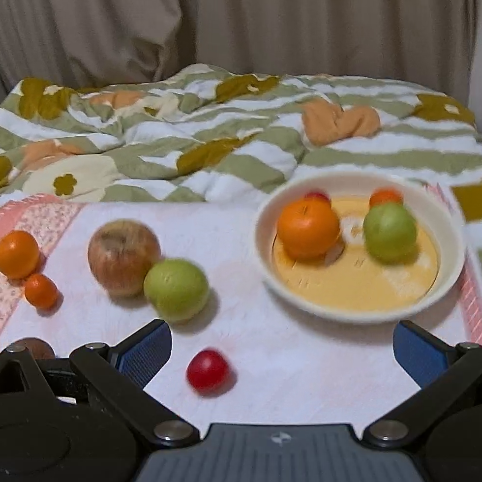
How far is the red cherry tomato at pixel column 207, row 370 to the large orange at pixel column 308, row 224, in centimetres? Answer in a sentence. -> The distance separating the red cherry tomato at pixel column 207, row 370 and the large orange at pixel column 308, row 224 is roughly 15.1 cm.
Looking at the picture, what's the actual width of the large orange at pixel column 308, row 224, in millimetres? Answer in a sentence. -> In reality, the large orange at pixel column 308, row 224 is 55 mm wide.
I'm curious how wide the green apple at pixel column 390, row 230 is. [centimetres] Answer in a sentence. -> The width across the green apple at pixel column 390, row 230 works out to 4.9 cm.
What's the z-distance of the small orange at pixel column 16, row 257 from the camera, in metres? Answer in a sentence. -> Relative to the camera, the small orange at pixel column 16, row 257 sits at a depth of 0.333 m.
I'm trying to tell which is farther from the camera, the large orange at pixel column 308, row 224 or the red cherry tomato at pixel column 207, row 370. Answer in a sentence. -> Of the large orange at pixel column 308, row 224 and the red cherry tomato at pixel column 207, row 370, the one sitting further away is the large orange.
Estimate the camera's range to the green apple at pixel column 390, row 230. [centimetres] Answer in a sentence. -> The depth of the green apple at pixel column 390, row 230 is 31.3 cm.
